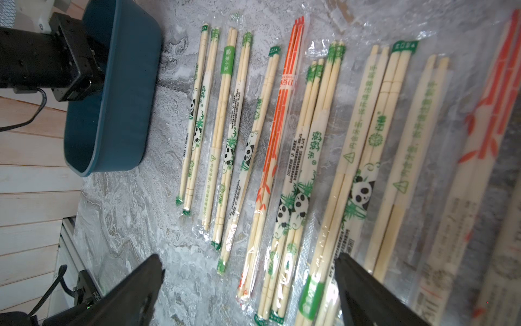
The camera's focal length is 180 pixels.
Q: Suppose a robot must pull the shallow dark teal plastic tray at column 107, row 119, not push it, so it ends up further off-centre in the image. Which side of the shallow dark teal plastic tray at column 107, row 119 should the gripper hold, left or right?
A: Left
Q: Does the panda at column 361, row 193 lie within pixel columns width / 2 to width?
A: Yes
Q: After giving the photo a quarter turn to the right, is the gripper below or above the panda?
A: Above
